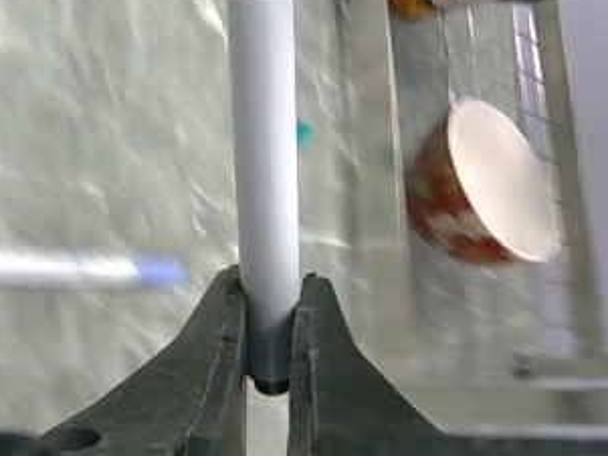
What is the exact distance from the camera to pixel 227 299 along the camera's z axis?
0.412ft

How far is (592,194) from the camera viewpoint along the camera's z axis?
0.757 metres

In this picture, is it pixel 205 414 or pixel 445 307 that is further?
pixel 445 307

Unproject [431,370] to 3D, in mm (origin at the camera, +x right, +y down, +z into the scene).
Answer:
(93, 103, 583)

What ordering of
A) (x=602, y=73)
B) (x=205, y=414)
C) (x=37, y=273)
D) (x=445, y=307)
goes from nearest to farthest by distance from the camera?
(x=205, y=414), (x=37, y=273), (x=445, y=307), (x=602, y=73)

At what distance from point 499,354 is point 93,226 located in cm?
43.3

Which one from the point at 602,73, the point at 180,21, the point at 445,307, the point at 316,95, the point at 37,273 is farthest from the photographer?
the point at 602,73

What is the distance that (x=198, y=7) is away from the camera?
1.411 ft

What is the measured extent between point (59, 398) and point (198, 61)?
191 mm

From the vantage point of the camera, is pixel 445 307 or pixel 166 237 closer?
pixel 166 237

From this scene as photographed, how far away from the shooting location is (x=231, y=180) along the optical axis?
0.434 metres

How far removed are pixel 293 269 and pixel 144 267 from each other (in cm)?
24.9

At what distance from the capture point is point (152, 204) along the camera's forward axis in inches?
15.18

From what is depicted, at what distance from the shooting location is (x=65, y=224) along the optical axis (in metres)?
0.343

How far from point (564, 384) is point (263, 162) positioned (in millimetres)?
645

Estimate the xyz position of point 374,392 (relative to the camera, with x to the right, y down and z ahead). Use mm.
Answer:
(8, 18, 89)

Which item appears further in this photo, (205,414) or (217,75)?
(217,75)

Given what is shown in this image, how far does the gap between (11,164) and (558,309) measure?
1.817ft

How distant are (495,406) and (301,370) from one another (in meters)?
0.379

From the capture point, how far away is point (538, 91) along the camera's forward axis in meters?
0.766

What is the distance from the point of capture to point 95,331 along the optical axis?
0.350m

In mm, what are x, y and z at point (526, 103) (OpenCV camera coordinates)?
(217, -122, 773)

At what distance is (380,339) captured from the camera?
508 millimetres
